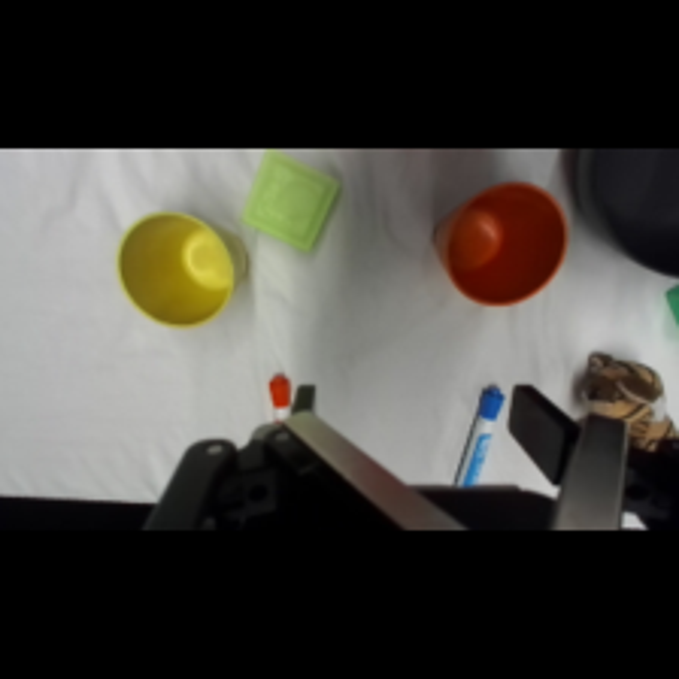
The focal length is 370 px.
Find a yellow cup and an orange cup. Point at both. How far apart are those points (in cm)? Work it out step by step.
Yellow cup: at (180, 268), depth ≈ 32.2 cm
Orange cup: at (504, 244), depth ≈ 30.9 cm
Offset in the image plane ≈ 27.9 cm
Depth offset = 32.2 - 30.9 = 1.3 cm
Straight-line distance = √(offset in the image plane² + depth offset²) = √(27.9² + 1.3²) = 27.9 cm
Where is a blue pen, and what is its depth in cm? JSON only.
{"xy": [483, 431], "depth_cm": 36.8}
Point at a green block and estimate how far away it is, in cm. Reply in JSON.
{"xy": [295, 201], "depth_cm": 25.7}
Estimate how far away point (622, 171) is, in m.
0.298
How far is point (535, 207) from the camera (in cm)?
25.7
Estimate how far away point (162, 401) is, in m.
0.370
